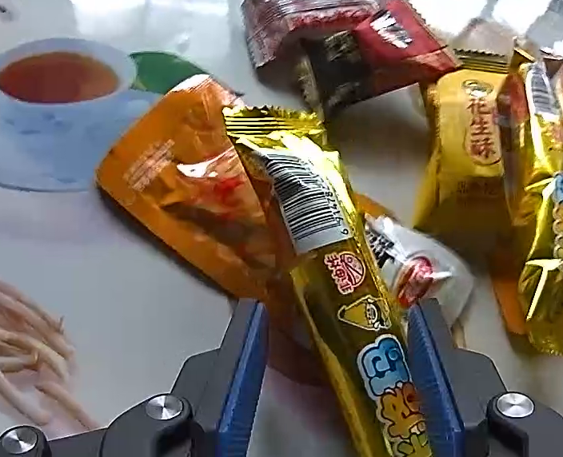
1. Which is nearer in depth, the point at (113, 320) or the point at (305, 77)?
The point at (113, 320).
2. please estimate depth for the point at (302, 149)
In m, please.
0.131 metres.
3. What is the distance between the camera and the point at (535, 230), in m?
0.145 metres.
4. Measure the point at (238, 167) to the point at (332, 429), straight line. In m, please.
0.084 metres.
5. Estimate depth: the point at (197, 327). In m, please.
0.141 metres.
